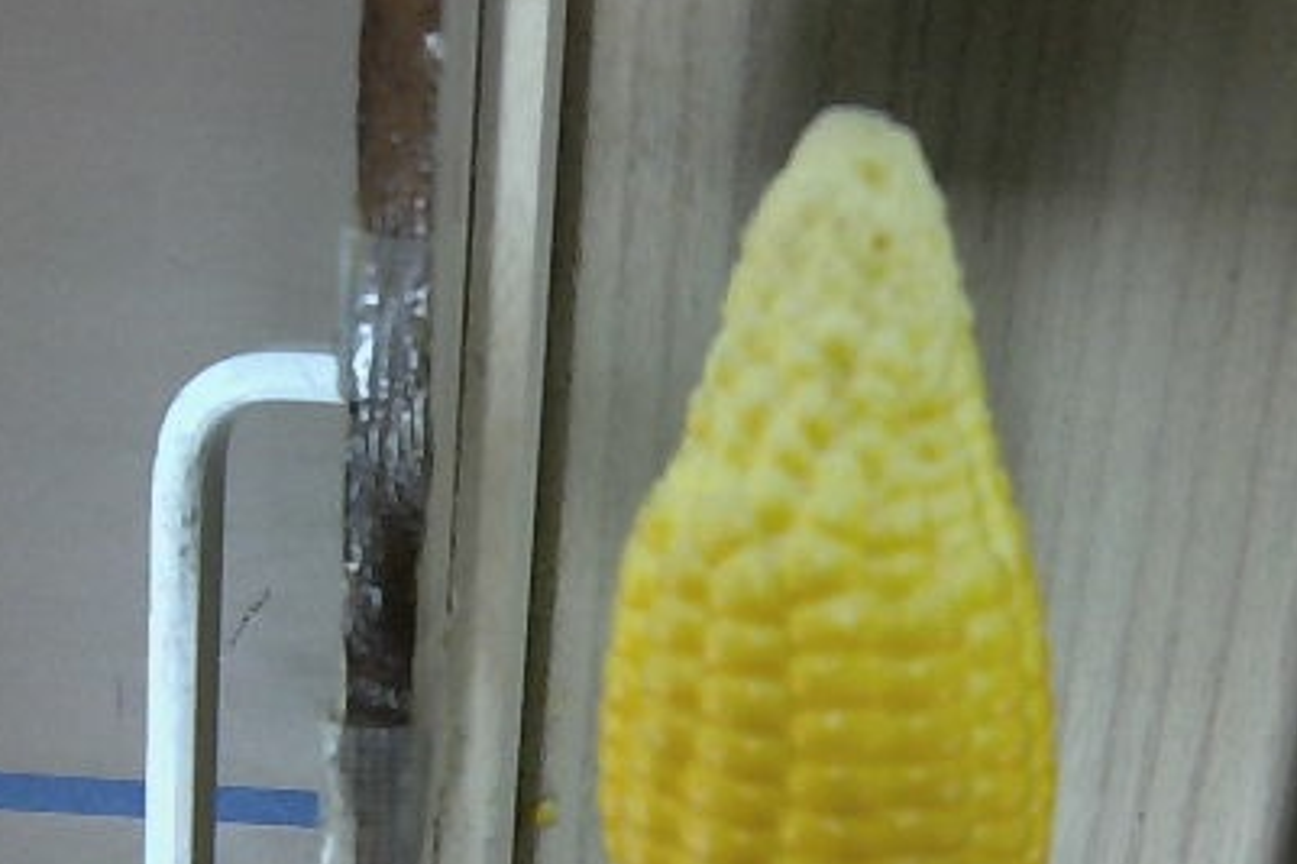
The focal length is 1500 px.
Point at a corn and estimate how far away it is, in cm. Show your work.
Location: (826, 716)
Endpoints: (606, 668), (1046, 668)
Apparent size = 1046 - 606 = 440 px
Actual size ~ 3.6 cm
Distance = focal length * actual size / apparent size = 1500 * 3.6 / 440 = 12.3 cm
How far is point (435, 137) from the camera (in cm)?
16.6
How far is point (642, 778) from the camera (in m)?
0.123
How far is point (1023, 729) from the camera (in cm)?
11.7
